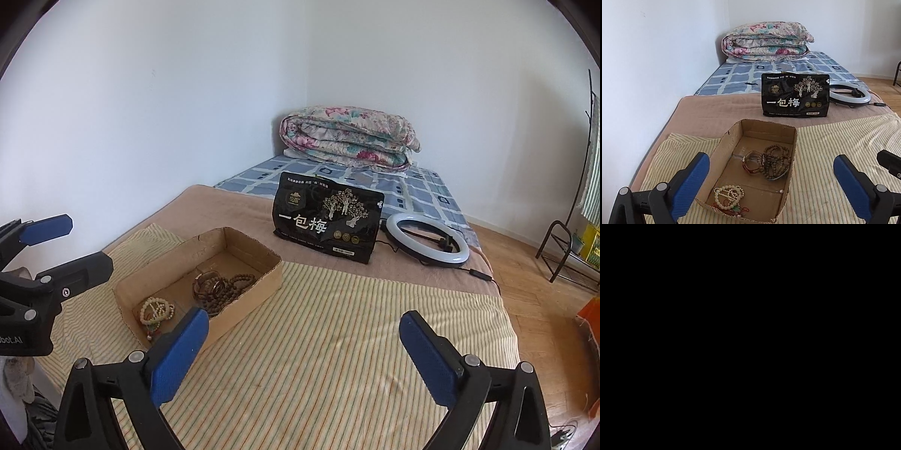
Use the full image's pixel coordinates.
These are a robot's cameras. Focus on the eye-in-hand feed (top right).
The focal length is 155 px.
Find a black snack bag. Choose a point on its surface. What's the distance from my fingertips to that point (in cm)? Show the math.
Where the fingertips would meet: at (769, 151), depth ≈ 13.1 cm
Black snack bag: at (795, 94), depth ≈ 52.0 cm
Forward = object depth − fingertip depth = 52.0 − 13.1 = 38.9 cm
Right of the fingertips ≈ 8.7 cm
Down from the fingertips ≈ -9.1 cm
Distance = √(forward² + right² + down²) = √(38.9² + 8.7² + (-9.1)²) = 40.9 cm
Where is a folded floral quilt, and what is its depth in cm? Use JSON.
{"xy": [767, 41], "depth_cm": 114.2}
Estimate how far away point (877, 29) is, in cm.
140.5
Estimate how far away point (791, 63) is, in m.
1.17
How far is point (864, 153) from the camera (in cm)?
37.2
